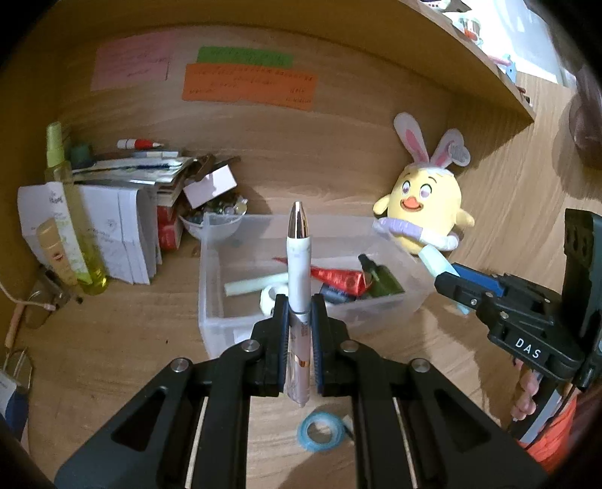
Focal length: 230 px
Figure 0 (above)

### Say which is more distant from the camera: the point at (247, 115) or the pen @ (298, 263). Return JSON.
{"result": "point at (247, 115)"}

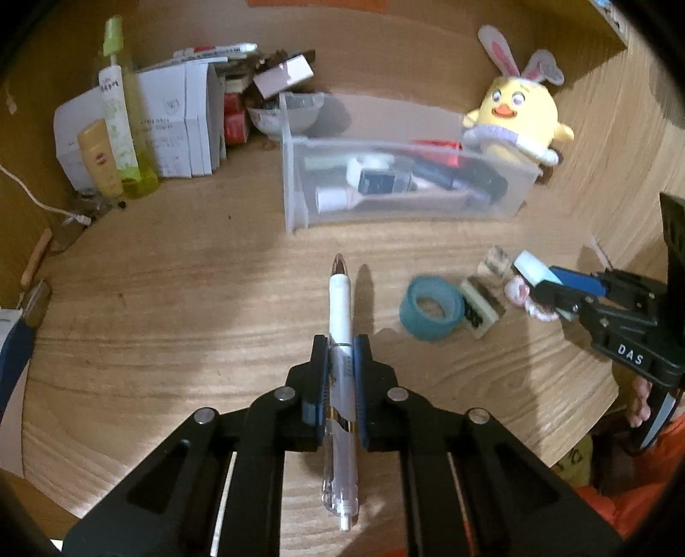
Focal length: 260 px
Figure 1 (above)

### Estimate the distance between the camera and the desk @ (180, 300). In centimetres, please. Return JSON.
{"result_cm": 15.3}

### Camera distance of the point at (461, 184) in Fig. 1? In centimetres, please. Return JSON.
{"result_cm": 20.5}

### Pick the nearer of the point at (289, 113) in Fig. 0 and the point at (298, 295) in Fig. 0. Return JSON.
{"result": "point at (298, 295) in Fig. 0"}

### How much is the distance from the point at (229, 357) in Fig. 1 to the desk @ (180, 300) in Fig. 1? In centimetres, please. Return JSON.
{"result_cm": 5.8}

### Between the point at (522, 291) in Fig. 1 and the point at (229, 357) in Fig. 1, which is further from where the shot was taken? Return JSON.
{"result": "point at (522, 291) in Fig. 1"}

